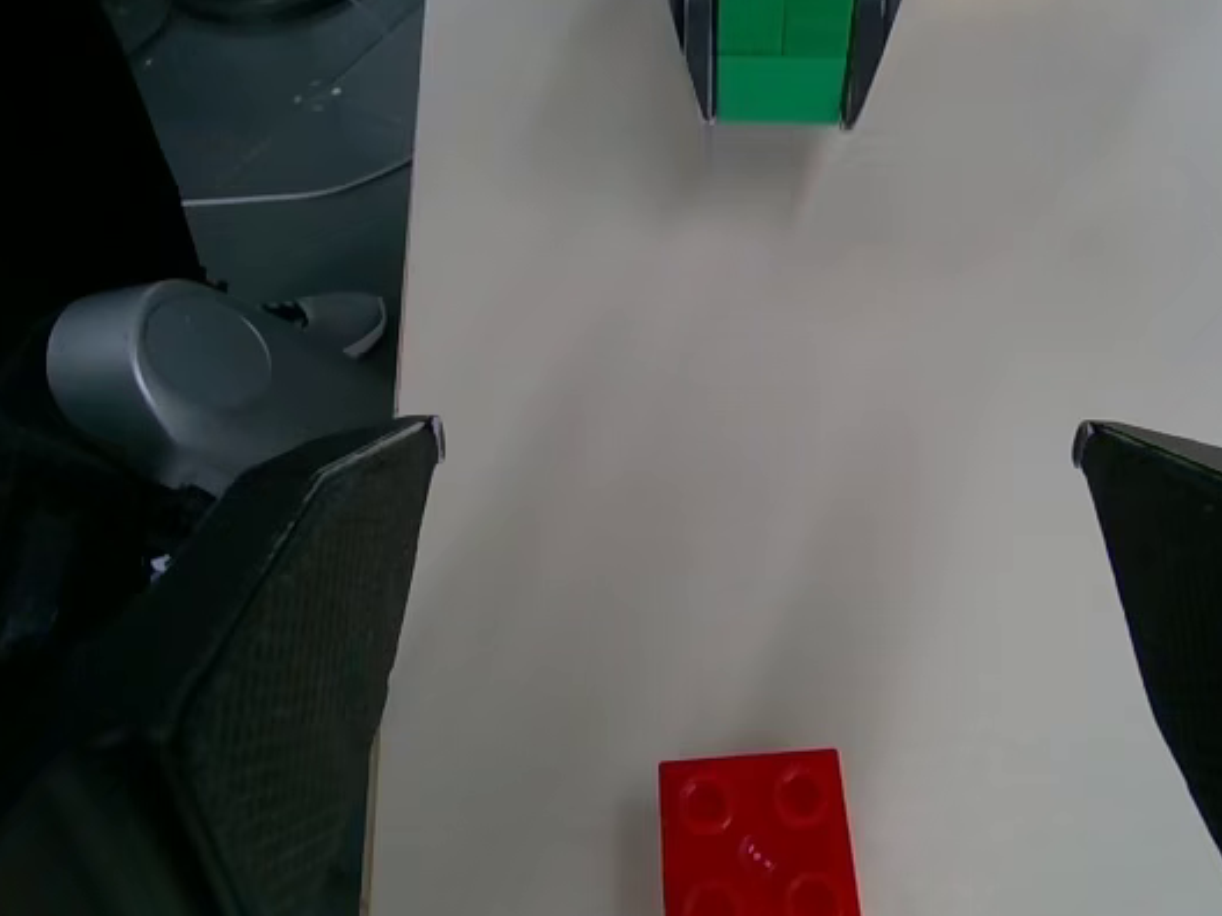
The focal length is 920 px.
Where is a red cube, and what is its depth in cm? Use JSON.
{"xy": [754, 831], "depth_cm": 14.7}
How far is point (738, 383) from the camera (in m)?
0.235
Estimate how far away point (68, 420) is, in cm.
35.0
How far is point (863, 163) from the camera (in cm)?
27.7
